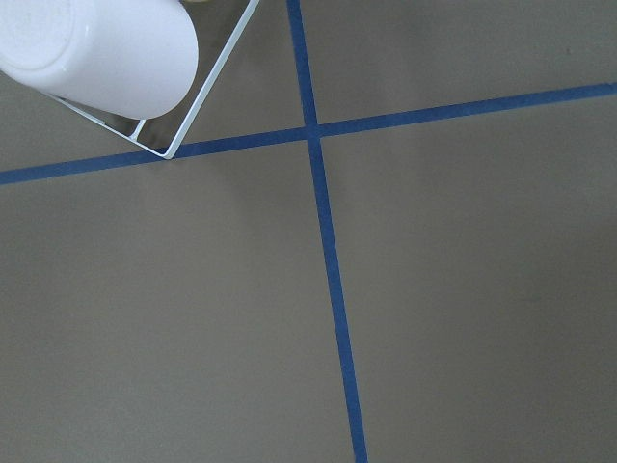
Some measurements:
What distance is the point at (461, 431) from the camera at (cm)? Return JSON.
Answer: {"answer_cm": 34.8}
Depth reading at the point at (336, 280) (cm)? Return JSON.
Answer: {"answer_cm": 34.5}
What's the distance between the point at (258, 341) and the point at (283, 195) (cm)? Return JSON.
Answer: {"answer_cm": 11.4}
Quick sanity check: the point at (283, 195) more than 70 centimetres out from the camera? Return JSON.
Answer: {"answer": false}
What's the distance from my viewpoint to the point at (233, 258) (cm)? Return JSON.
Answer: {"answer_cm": 34.4}
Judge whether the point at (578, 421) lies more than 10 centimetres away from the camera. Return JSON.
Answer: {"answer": true}
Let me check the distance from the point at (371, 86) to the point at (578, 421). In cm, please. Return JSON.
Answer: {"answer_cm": 30.7}
